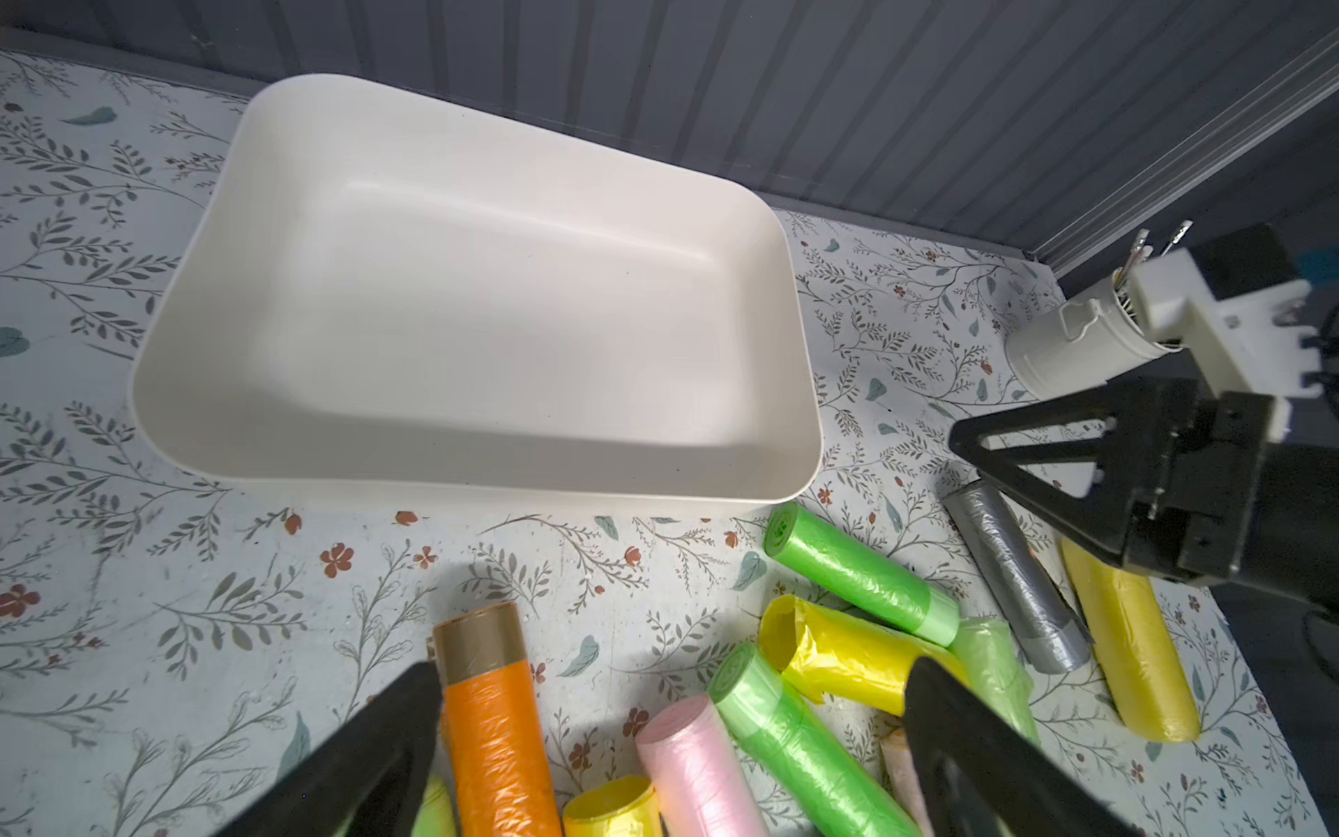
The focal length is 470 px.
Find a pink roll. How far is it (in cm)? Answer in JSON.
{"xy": [685, 748], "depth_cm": 24.5}
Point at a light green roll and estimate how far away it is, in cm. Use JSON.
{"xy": [774, 725], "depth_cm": 27.1}
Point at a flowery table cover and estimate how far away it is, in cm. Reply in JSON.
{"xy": [211, 620], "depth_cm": 23.9}
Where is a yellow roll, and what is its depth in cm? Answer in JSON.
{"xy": [830, 652], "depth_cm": 29.0}
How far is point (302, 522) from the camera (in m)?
0.268
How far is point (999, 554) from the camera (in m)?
0.388
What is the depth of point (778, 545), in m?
0.333
